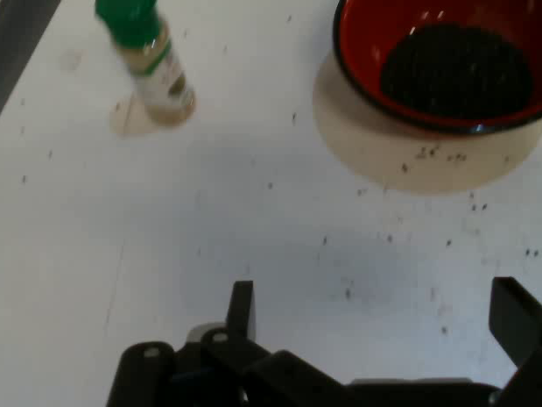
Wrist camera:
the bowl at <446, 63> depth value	37 cm
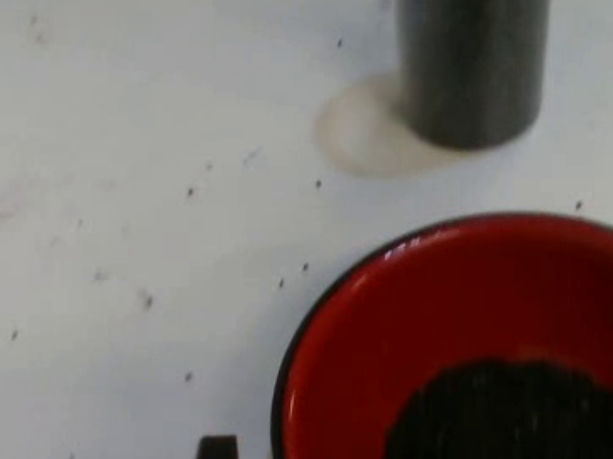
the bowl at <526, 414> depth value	37 cm
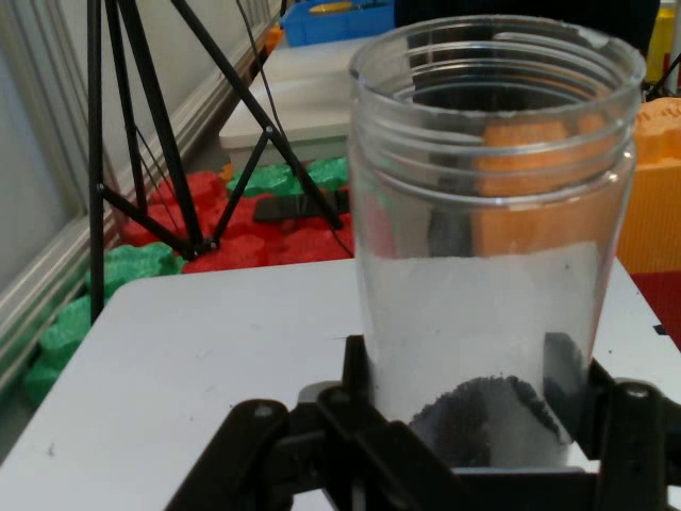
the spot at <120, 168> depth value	125 cm
